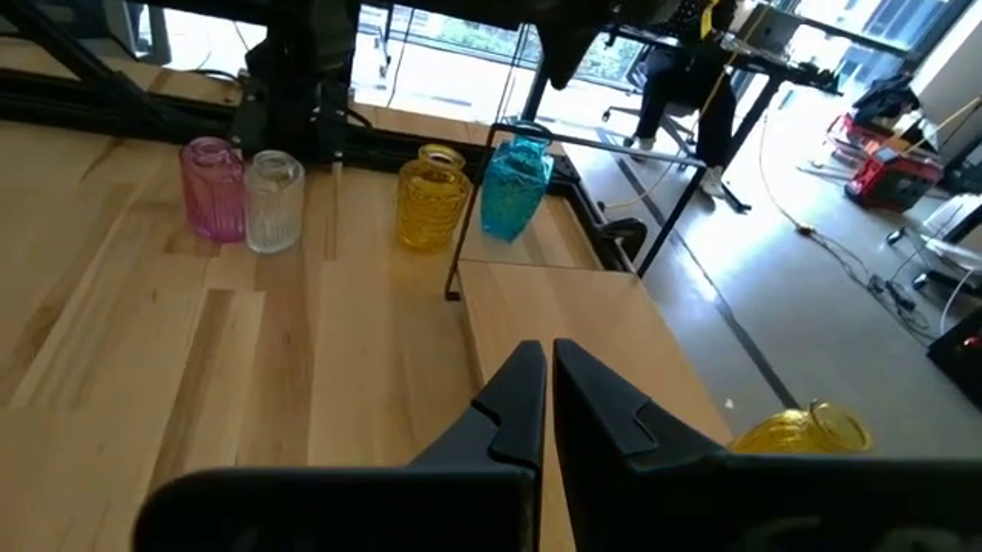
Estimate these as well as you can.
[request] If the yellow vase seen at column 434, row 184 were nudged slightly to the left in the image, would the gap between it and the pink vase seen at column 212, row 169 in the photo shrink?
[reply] Yes.
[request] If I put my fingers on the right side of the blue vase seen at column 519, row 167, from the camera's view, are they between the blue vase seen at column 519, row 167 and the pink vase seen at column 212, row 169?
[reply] No.
